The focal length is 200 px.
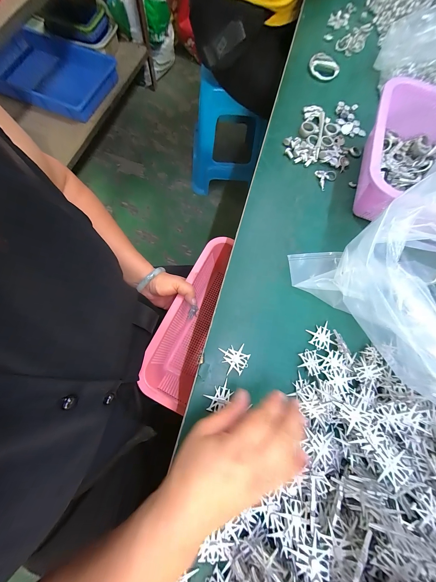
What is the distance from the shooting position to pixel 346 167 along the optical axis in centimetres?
35.1

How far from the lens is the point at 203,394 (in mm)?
244

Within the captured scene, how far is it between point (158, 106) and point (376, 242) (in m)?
1.69

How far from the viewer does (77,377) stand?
6.01 inches

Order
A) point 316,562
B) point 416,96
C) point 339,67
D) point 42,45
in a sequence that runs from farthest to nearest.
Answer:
1. point 42,45
2. point 339,67
3. point 416,96
4. point 316,562

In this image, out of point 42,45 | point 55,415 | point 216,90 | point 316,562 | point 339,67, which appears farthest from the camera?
point 42,45

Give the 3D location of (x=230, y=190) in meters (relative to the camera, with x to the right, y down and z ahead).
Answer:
(0.066, -0.542, 1.092)

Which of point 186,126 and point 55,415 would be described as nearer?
point 55,415

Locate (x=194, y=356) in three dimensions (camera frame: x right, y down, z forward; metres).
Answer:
(-0.047, 0.130, 0.401)

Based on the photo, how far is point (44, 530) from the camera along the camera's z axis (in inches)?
5.84

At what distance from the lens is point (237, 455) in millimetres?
159

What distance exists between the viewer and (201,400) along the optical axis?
0.24 m

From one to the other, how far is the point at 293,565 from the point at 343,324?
24.9 centimetres

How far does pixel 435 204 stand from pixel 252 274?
0.21 m

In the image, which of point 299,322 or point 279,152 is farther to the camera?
point 279,152

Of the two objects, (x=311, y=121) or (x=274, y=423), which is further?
(x=311, y=121)

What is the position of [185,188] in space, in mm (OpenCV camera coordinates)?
(-183, -579, 1141)

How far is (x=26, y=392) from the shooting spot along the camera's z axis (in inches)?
5.03

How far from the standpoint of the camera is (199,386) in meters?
0.25

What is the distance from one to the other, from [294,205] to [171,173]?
43.33 inches

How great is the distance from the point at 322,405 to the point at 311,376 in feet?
0.11

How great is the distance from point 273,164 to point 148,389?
413mm

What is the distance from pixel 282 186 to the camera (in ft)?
1.09
